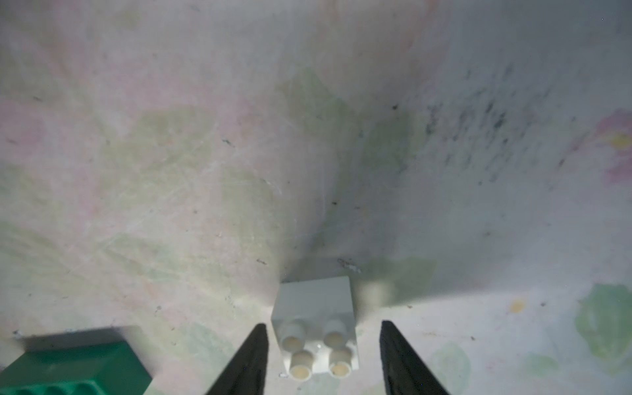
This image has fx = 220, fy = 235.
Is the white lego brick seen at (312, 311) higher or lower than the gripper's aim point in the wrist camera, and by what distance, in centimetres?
1.4 cm up
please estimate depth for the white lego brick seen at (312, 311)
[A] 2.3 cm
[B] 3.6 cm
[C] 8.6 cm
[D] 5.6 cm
C
